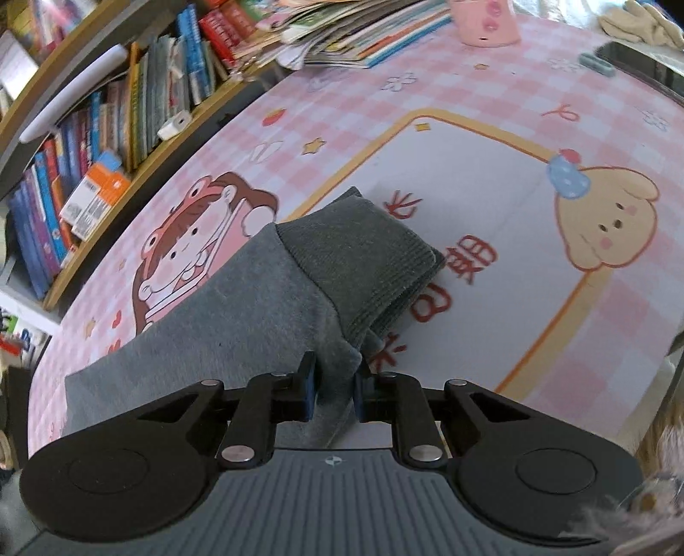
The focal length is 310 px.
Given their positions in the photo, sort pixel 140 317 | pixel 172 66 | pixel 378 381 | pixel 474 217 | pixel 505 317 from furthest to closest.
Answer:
pixel 172 66 → pixel 140 317 → pixel 474 217 → pixel 505 317 → pixel 378 381

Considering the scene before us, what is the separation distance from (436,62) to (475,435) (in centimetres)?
37.9

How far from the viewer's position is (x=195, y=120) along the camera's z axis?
0.453 meters

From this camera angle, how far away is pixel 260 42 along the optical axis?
1.262 feet

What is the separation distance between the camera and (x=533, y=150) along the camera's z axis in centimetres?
17.9

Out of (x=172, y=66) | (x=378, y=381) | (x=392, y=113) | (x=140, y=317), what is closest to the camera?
(x=378, y=381)

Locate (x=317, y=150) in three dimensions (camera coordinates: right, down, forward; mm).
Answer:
(-12, -129, 289)

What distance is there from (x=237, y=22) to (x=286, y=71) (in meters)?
0.185

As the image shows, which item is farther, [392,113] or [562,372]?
[392,113]

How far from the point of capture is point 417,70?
29.4 centimetres

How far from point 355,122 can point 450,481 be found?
0.309 meters

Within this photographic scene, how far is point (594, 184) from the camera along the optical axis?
0.477 ft

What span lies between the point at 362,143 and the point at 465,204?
0.122 m

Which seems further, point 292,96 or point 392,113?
point 292,96

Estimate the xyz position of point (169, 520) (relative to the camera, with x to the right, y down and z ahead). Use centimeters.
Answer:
(-2.5, 3.7, 3.5)

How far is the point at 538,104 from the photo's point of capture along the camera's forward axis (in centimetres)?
19.4

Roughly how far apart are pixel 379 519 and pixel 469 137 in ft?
0.815

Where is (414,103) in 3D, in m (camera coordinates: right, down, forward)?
(0.080, -0.172, 0.262)

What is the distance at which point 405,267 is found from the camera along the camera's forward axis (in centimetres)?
14.1

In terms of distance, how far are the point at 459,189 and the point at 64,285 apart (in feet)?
2.206

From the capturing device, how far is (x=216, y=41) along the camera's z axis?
0.427 m

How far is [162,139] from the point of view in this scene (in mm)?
494

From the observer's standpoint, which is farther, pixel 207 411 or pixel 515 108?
pixel 515 108
